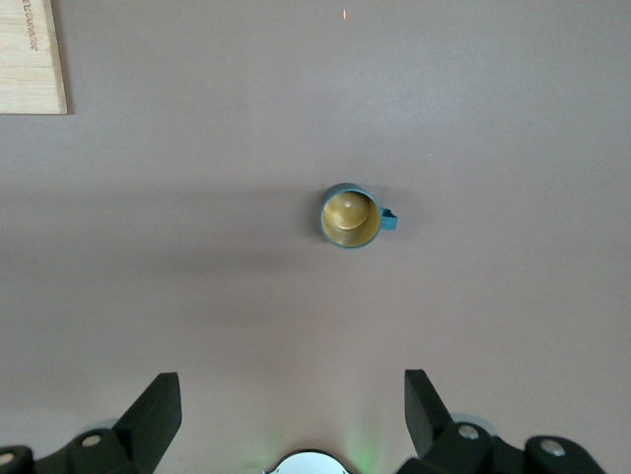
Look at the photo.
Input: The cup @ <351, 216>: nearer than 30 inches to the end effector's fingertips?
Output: yes
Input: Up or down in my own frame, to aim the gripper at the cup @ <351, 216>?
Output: up
